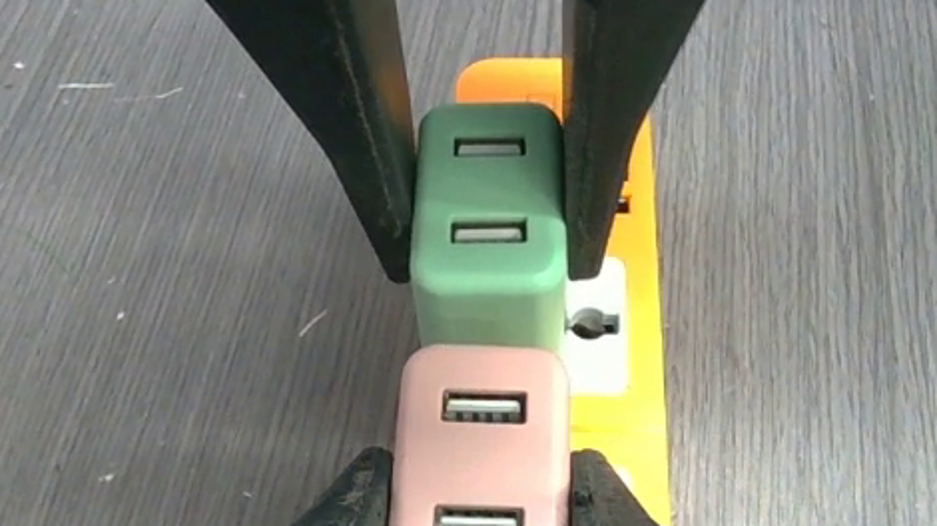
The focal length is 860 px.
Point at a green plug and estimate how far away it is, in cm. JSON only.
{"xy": [489, 254], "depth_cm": 13.7}
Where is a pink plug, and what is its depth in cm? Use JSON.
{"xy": [479, 465], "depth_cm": 12.2}
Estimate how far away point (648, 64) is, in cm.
11.3
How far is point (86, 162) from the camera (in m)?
0.25
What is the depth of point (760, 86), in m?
0.26
